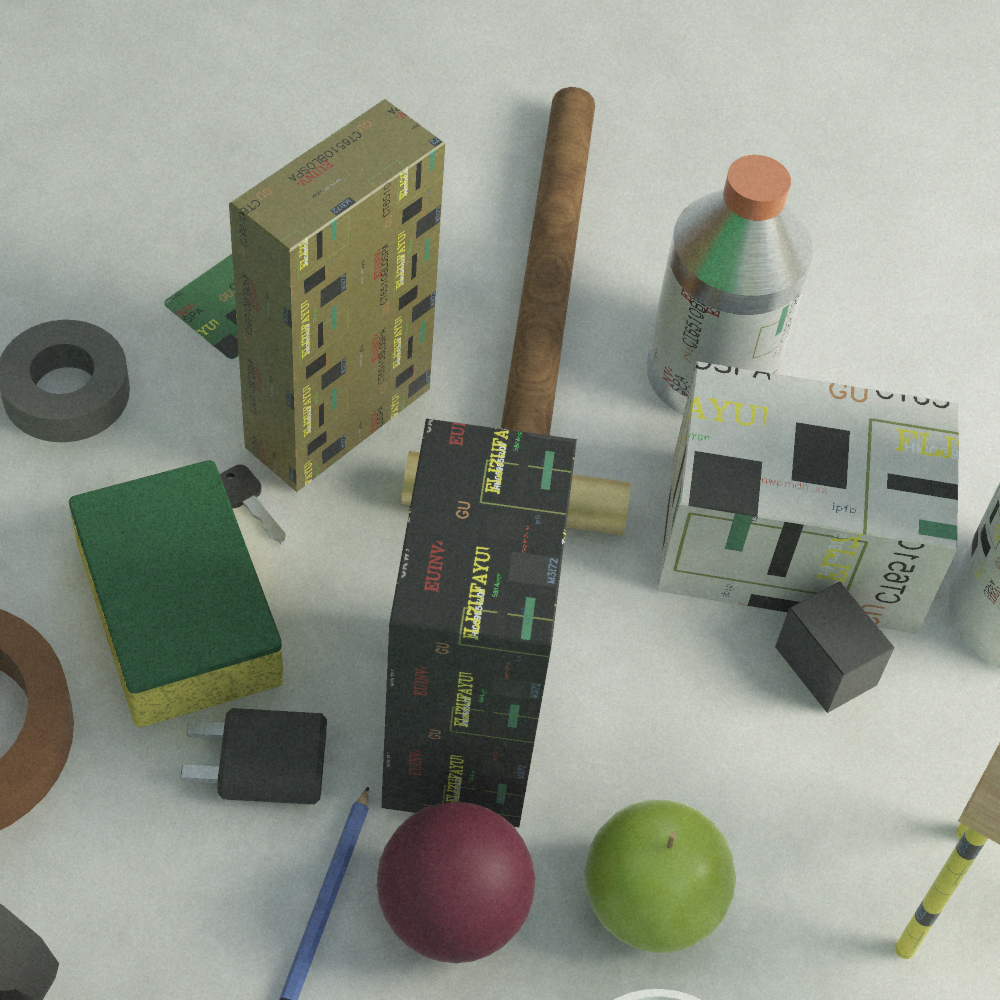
the charger near (264, 756) to the box near (811, 494) straight line: 275 mm.
the box near (811, 494) distance to camera: 898 mm.
nearer the camera, the hammer near (550, 309) or the charger near (264, 756): The charger.
estimated 3D distance, the hammer near (550, 309) to the bottle near (730, 280): 121 mm.
the surface at (467, 546) distance from viewpoint: 766 mm.
